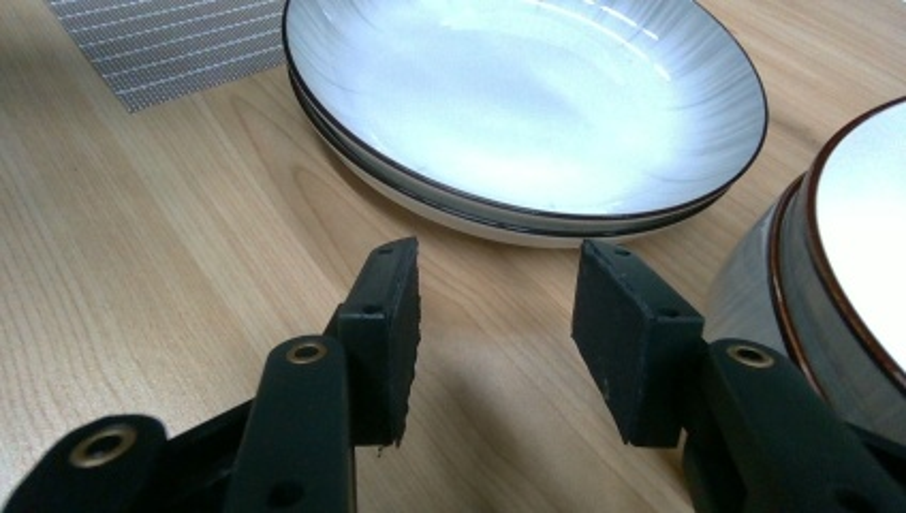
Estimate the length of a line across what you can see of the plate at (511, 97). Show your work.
True size ≈ 15.3 cm
Edges: (315, 123), (766, 123)
Size in pixels = 766 - 315 = 451 px
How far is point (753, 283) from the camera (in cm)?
9.4
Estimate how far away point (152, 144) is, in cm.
17.2
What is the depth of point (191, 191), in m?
0.161
